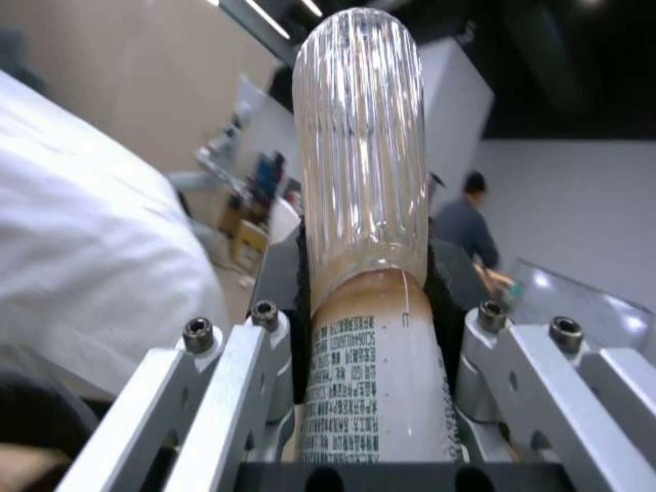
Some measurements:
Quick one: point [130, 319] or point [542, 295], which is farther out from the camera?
Point [542, 295].

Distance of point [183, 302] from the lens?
About 56.4 cm.

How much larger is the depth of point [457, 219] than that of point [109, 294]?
About 213.5 cm.

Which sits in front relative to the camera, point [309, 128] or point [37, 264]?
Point [309, 128].

